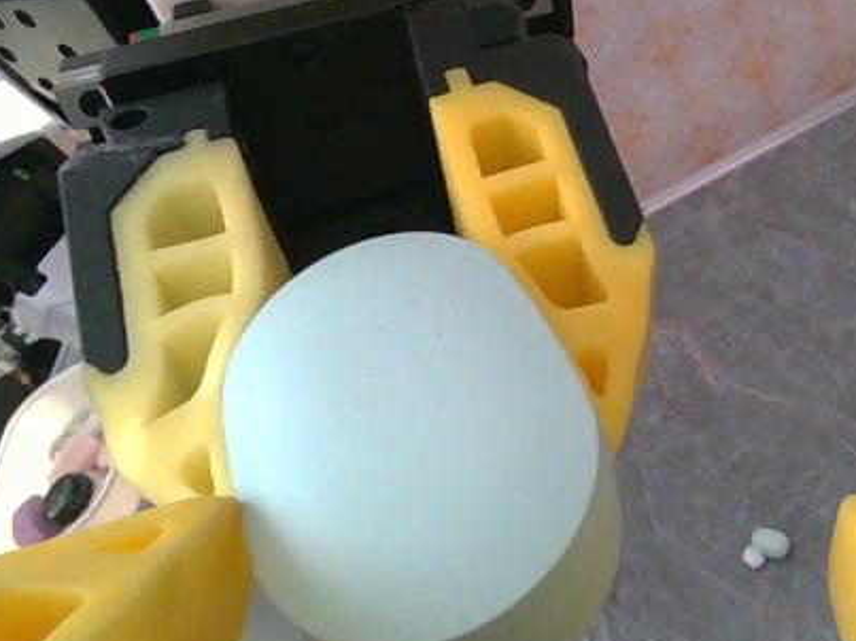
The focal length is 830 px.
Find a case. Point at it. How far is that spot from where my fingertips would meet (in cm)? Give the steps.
Where the fingertips would meet: at (543, 536), depth ≈ 9.3 cm
Case: at (415, 465), depth ≈ 8.7 cm
Ahead = object depth - fingertip depth = 8.7 - 9.3 = -0.6 cm
Right of the fingertips ≈ -1.3 cm
Down from the fingertips ≈ -1.0 cm
Straight-line distance = √(ahead² + right² + down²) = √((-0.6)² + (-1.3)² + (-1.0)²) = 1.7 cm
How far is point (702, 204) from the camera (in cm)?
71.5
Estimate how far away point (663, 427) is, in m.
0.571
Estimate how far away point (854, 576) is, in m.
0.088
